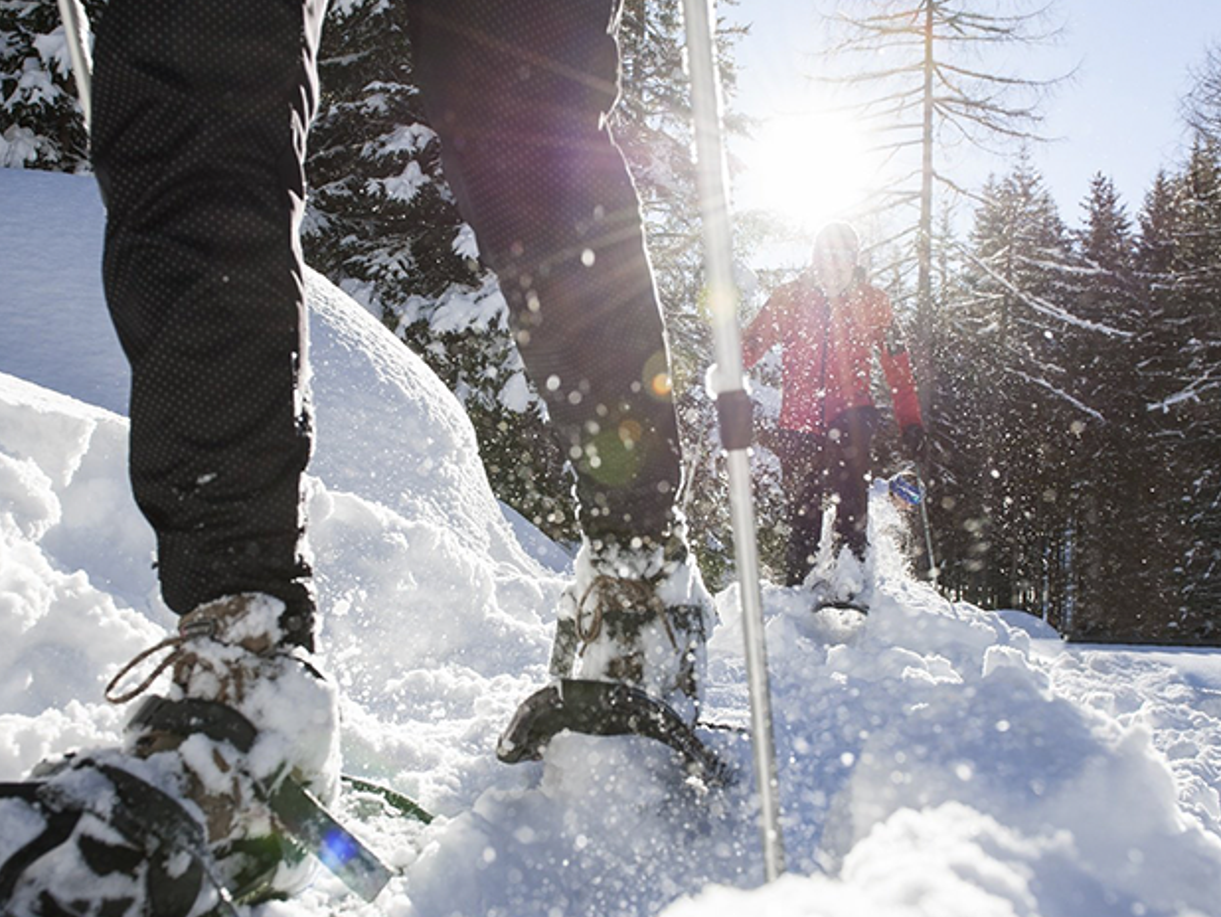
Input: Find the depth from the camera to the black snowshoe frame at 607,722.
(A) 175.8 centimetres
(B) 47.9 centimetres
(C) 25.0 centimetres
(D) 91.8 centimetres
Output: (D)
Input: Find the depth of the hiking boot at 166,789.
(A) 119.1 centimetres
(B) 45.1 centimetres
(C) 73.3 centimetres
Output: (C)
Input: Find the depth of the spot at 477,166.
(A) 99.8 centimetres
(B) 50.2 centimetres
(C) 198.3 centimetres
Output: (A)
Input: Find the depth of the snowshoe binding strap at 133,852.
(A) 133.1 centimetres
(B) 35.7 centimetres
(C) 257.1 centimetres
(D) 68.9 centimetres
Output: (D)
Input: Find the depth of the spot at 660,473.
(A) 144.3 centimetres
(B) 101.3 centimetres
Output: (B)
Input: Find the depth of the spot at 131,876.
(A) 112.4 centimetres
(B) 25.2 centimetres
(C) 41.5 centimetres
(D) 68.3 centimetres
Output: (D)
